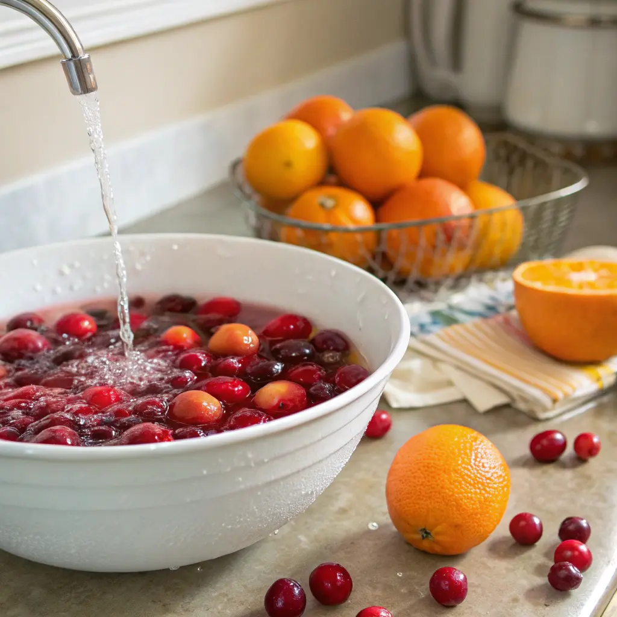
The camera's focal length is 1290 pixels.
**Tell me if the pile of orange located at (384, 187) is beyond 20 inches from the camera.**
yep

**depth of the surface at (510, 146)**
I'd estimate 50.9 inches.

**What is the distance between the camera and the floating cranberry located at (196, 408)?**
28.0 inches, roughly.

